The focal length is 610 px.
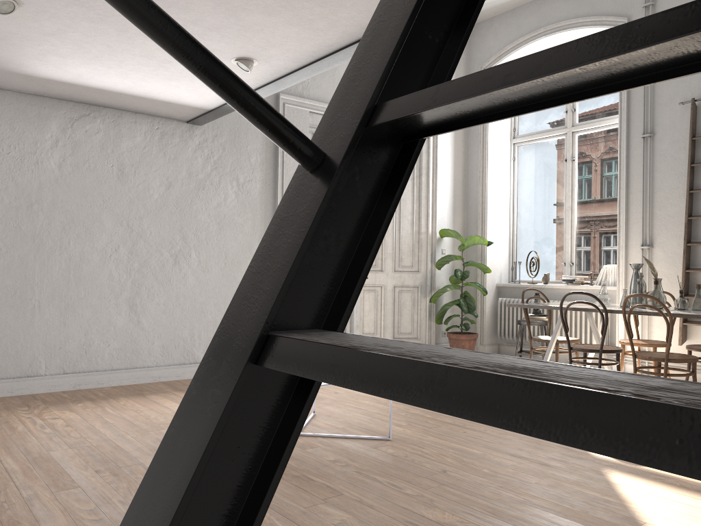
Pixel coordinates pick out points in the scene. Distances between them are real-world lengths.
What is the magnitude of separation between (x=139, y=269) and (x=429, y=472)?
3.51 metres

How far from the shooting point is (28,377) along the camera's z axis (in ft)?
16.4

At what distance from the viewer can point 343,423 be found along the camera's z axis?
13.7 feet

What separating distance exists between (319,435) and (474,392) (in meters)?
3.64

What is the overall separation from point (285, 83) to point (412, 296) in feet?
12.8

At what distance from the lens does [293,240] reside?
55cm

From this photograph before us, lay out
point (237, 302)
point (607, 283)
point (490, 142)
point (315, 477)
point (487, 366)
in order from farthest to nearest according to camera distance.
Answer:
1. point (490, 142)
2. point (607, 283)
3. point (315, 477)
4. point (237, 302)
5. point (487, 366)

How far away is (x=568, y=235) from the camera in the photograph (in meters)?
7.53

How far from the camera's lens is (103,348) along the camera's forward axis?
5353 mm

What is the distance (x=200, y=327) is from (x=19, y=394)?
1.63 m

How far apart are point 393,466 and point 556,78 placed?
3057 millimetres

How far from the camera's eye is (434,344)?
308 inches

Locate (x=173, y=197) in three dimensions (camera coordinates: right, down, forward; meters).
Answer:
(-1.67, -0.67, 5.74)

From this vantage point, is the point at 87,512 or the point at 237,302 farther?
the point at 87,512

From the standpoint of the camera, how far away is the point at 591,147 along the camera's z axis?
736 centimetres

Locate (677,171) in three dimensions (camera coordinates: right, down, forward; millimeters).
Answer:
(3268, -966, 6070)

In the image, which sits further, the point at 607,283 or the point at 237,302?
the point at 607,283

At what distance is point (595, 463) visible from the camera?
3363 millimetres

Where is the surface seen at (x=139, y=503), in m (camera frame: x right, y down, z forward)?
(-0.18, 0.20, 0.51)

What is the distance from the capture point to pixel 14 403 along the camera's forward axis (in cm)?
461

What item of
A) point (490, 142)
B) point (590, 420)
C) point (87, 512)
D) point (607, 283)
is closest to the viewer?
point (590, 420)

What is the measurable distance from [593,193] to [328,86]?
3417 millimetres

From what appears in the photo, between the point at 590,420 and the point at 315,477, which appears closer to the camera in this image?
the point at 590,420
